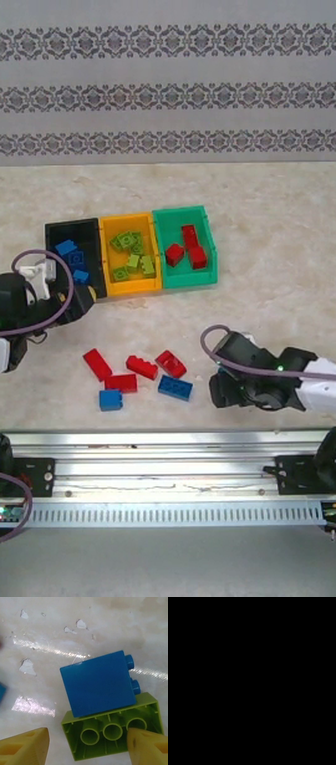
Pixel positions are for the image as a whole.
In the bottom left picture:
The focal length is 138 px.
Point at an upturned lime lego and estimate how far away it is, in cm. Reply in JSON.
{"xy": [116, 730], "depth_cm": 9.3}
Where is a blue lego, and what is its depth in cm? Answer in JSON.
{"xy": [98, 682], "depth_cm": 7.9}
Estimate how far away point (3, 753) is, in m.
0.068
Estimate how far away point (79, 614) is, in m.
0.106
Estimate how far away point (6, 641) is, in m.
0.115
